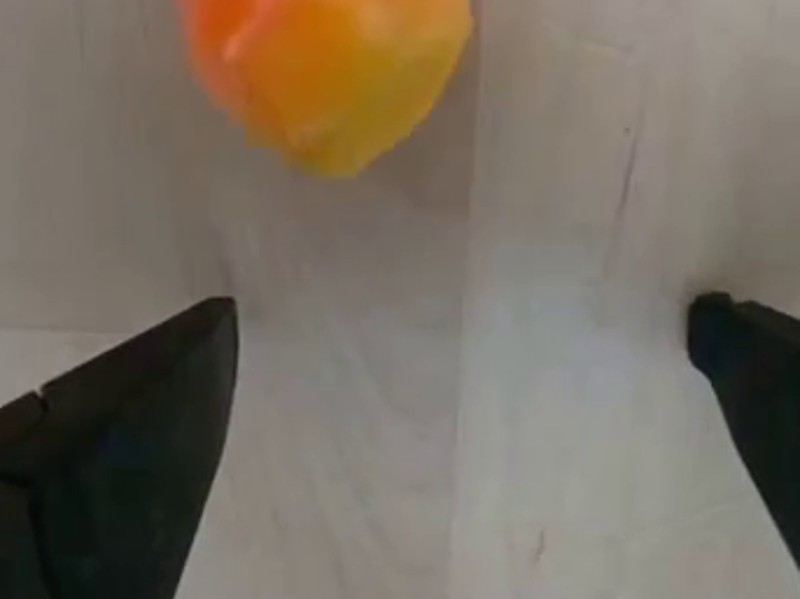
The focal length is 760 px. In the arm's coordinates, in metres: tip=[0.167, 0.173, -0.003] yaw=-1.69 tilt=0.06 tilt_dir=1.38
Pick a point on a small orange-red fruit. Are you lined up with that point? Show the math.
Small orange-red fruit: at (320, 15)
Going straight down, the gripper lands at: (470, 327)
Error right in the image ≈ -0.017 m
Error up in the image ≈ 0.046 m
Image right, in the arm's axes = (cos(yaw), sin(yaw)) = (cos(-1.69), sin(-1.69)) = (-0.119, -0.993)
Image up, in the arm's axes = (-sin(yaw), cos(yaw)) = (0.993, -0.119)
Move = error right × image right + error up × image up = -0.017 × (-0.119, -0.993) + 0.046 × (0.993, -0.119) = (0.048, 0.011) m
New position = tip + move = (0.167, 0.173) + (0.048, 0.011) = (0.215, 0.184) m
Distance to move = √(0.048² + 0.011²) = 0.049 m
Lined up (within 0.02 m)? 0.049 ≥ 0.02, so no
